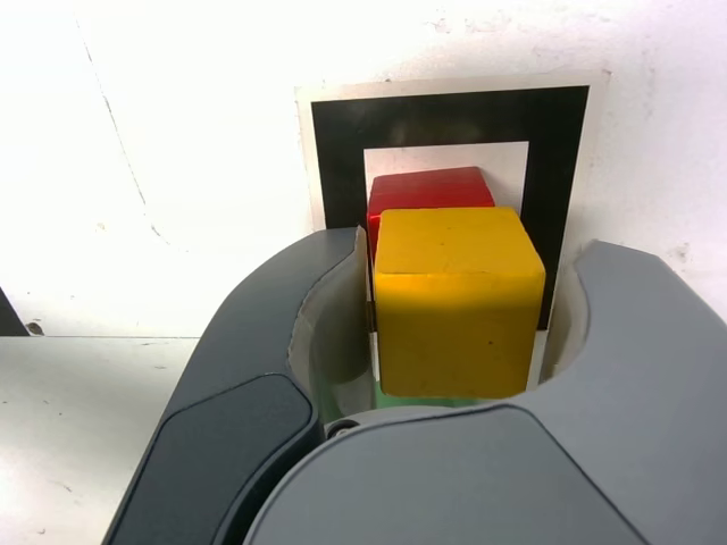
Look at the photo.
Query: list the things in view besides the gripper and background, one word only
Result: Cubes
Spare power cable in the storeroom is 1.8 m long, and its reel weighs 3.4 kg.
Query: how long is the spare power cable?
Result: 1.8 m
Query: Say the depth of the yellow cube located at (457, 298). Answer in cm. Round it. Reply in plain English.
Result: Somewhere near 10 centimetres.
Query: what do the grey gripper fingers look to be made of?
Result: They look like plastic or rubber.
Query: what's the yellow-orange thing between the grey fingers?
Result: a cube
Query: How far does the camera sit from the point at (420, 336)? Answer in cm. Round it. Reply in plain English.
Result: Looks like 11 centimetres.
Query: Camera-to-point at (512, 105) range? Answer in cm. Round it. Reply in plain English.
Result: 16 centimetres from the camera.
